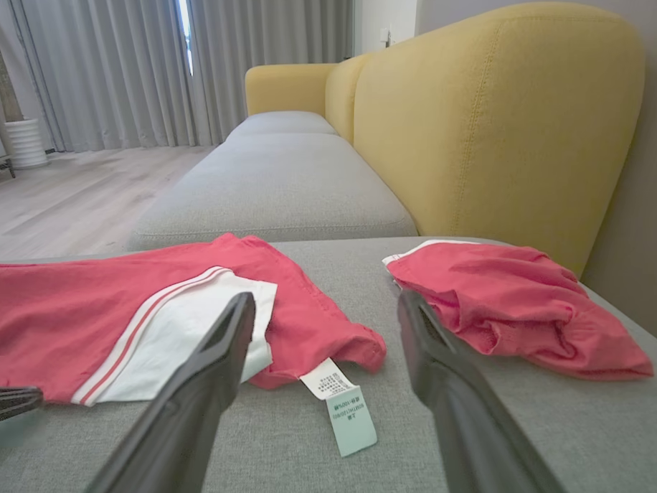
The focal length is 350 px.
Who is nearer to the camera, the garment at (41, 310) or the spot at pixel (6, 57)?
garment at (41, 310)
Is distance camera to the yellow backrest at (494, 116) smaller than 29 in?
Yes.
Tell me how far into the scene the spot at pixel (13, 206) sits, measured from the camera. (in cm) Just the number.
190.1
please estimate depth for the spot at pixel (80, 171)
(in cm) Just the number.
265.4
